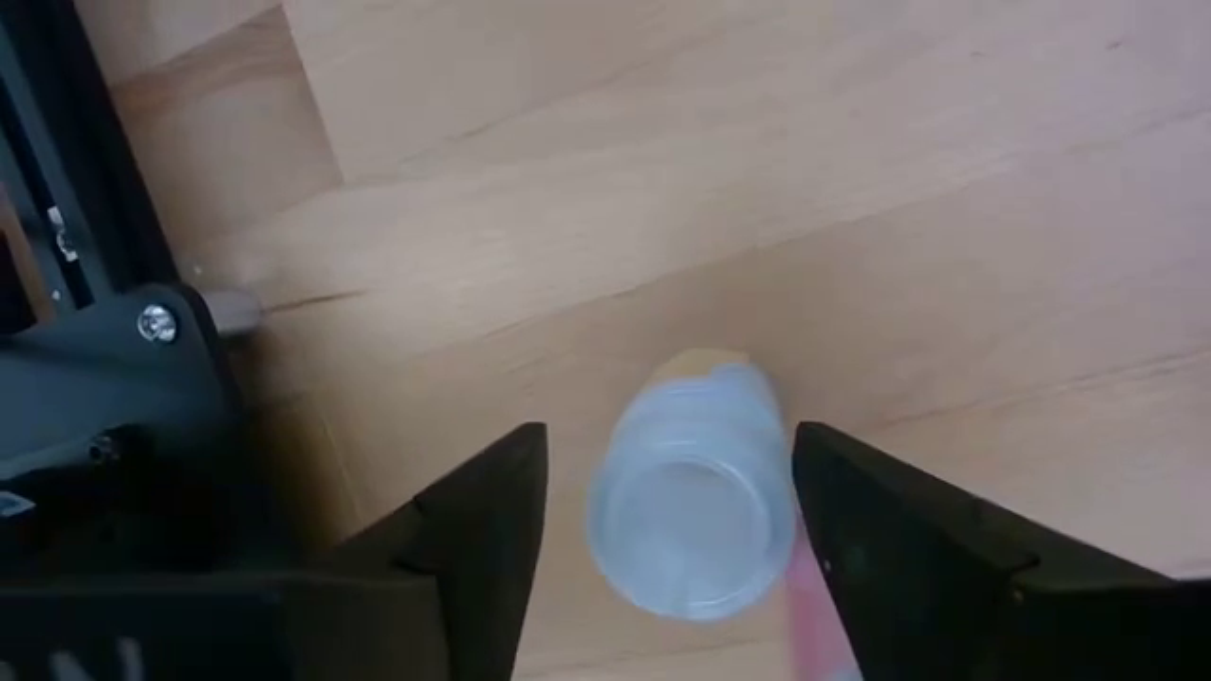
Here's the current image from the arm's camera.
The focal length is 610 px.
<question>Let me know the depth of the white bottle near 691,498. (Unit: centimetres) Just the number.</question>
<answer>9.3</answer>
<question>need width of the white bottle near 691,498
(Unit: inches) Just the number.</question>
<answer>1.2</answer>
